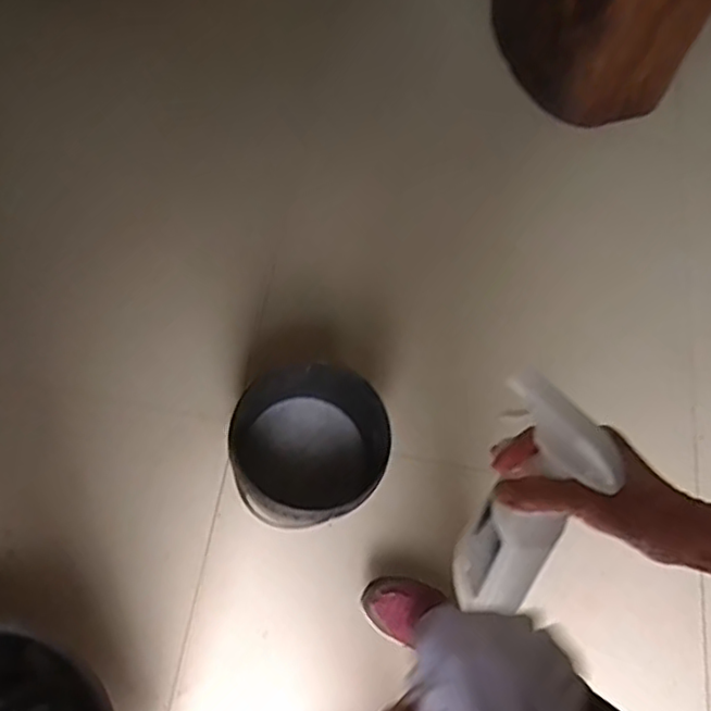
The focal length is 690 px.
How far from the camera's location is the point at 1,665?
87.2cm

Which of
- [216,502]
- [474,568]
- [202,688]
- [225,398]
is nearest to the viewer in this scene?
[474,568]

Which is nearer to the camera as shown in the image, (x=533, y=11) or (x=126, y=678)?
(x=126, y=678)

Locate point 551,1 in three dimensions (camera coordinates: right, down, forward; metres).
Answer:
(0.419, -0.755, 1.467)

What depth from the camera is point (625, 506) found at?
0.410m

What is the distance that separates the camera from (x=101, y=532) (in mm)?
1077

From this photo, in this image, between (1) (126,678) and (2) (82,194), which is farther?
(2) (82,194)

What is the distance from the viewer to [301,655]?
101.9 cm

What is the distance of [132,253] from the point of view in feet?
4.208

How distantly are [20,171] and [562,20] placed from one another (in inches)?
45.24

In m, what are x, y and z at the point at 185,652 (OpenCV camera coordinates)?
(-0.252, 0.440, 1.018)

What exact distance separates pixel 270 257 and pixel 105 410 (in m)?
0.426

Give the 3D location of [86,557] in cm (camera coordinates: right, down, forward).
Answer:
(-41.5, 31.1, 105.9)

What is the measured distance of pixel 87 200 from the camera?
1308 mm

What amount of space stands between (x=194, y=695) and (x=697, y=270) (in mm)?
1398

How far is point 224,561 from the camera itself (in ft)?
3.500

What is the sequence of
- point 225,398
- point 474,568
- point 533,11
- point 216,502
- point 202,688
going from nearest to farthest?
point 474,568
point 202,688
point 216,502
point 225,398
point 533,11

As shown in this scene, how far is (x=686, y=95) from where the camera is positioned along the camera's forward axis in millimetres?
1645

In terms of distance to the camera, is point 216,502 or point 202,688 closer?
point 202,688

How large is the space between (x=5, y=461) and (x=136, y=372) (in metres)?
0.245

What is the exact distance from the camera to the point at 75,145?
1.331 m

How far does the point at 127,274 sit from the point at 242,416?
0.451 meters

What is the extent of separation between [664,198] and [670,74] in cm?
26.9
